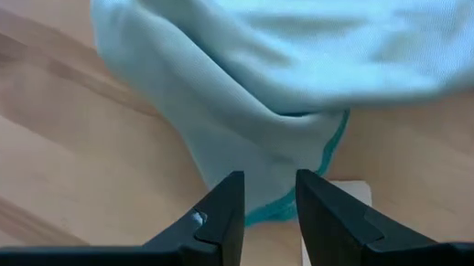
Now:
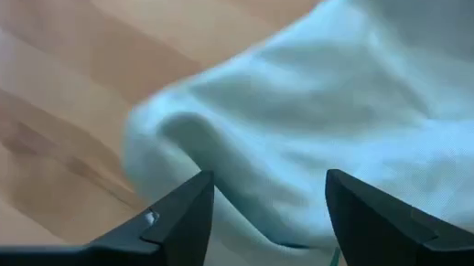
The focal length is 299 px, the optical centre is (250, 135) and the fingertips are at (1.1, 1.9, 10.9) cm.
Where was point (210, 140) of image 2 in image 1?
[190, 5]
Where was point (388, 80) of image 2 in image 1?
out of view
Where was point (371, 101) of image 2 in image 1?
out of view
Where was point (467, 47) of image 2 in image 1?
out of view
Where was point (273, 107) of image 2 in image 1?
out of view
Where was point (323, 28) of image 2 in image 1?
out of view
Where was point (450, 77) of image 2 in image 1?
out of view
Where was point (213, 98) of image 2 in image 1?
out of view
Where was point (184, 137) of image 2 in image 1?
[164, 4]
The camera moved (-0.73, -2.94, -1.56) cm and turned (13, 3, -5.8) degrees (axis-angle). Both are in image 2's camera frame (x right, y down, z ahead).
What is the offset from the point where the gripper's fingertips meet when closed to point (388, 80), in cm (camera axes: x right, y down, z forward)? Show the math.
Match in image 1: out of view, so can't triangulate
Depth ≈ 15.6 cm
Right of the camera = (x − centre x) × depth ÷ focal length = (388 − 250) × 15.6 ÷ 299 = 7.2 cm
Down from the camera = (y − centre y) × depth ÷ focal length = (80 − 135) × 15.6 ÷ 299 = -2.9 cm
Offset = (right, down, depth) − fingertips = (7.2, -2.9, 15.6) − (1.1, 1.9, 10.9) = (6.1, -4.8, 4.7) cm
Between the fingers? no
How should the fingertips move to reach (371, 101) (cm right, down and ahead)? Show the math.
Match in image 1: out of view, so can't triangulate
Depth ≈ 15.4 cm
Right of the camera = (x − centre x) × depth ÷ focal length = (371 − 250) × 15.4 ÷ 299 = 6.2 cm
Down from the camera = (y − centre y) × depth ÷ focal length = (101 − 135) × 15.4 ÷ 299 = -1.8 cm
Offset = (right, down, depth) − fingertips = (6.2, -1.8, 15.4) − (1.1, 1.9, 10.9) = (5.1, -3.7, 4.5) cm
Between the fingers? no
